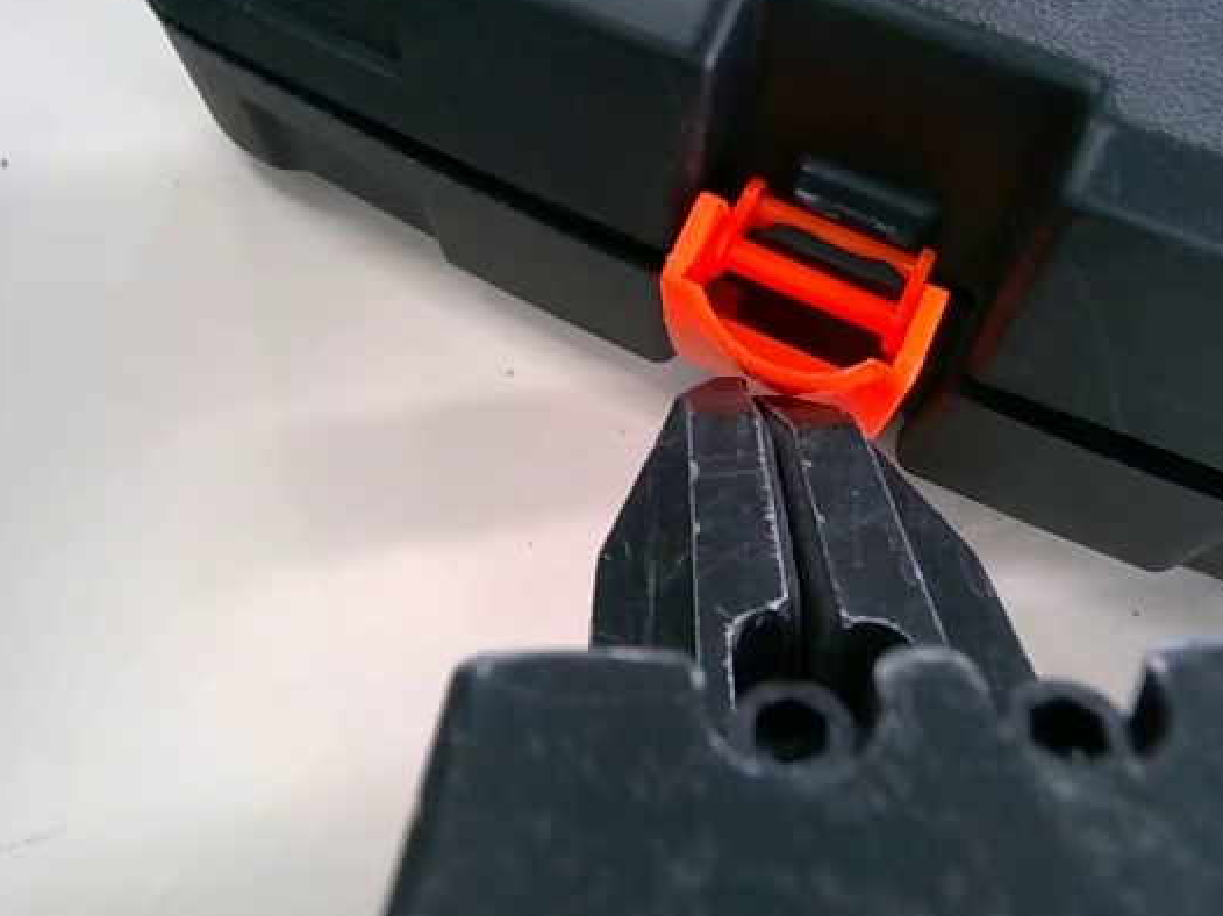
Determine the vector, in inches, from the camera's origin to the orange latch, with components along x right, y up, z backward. [0.3, 0.3, -4.1]
